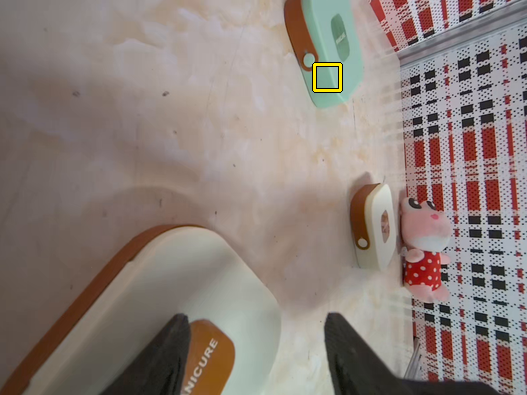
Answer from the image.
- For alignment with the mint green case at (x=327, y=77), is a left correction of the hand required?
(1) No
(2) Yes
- (1) No
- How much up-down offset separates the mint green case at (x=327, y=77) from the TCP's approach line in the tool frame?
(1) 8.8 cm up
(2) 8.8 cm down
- (1) 8.8 cm up
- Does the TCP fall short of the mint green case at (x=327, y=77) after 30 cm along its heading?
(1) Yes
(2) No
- (2) No
